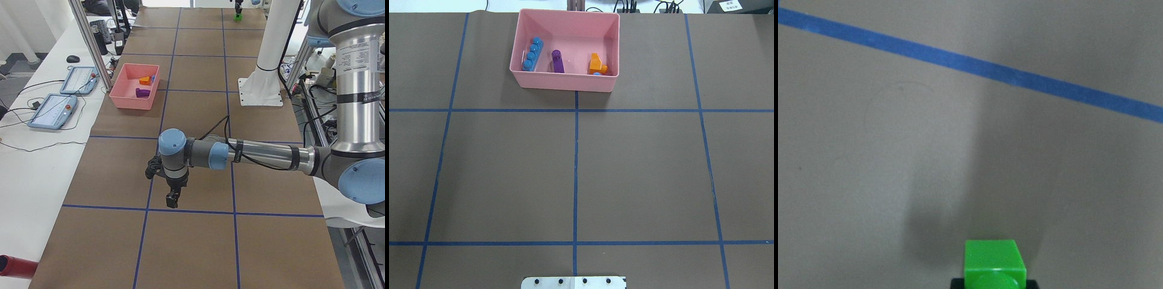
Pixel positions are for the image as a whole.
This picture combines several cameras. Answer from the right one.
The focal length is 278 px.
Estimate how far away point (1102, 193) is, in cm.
17.8
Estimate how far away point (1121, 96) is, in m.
0.18
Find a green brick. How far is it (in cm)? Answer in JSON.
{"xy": [994, 262], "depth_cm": 14.4}
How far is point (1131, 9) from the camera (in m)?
0.18
